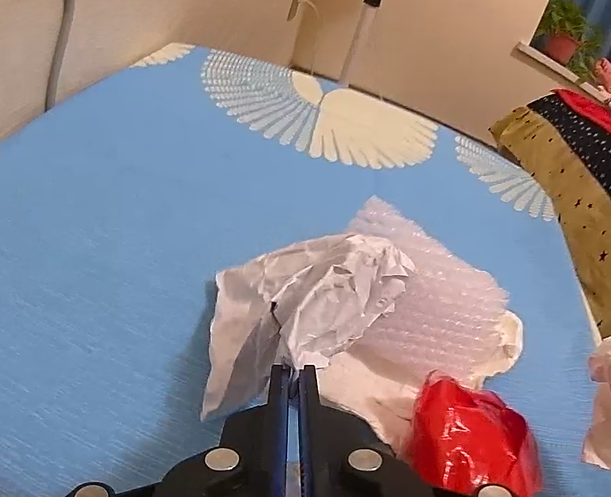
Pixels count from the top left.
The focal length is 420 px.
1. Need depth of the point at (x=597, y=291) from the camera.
53.6 centimetres
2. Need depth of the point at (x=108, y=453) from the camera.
12.4 centimetres
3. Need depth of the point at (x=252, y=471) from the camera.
7.4 centimetres
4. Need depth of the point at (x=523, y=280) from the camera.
28.7 centimetres
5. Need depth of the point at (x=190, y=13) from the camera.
47.7 centimetres
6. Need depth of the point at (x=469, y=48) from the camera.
127.9 centimetres
